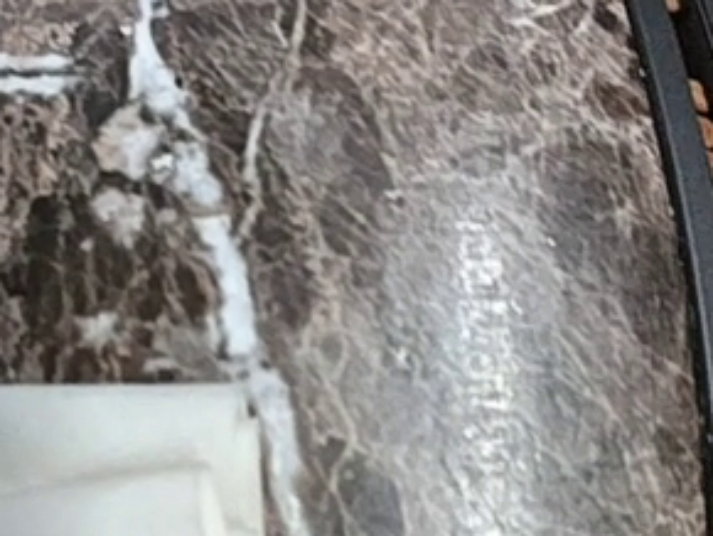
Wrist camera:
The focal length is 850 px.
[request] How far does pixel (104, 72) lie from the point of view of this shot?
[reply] about 14 centimetres
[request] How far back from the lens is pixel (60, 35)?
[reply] about 15 centimetres
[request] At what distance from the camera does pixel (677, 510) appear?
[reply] about 13 centimetres
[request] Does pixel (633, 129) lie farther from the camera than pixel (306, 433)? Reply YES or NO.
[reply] YES
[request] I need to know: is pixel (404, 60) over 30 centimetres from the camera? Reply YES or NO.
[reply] NO
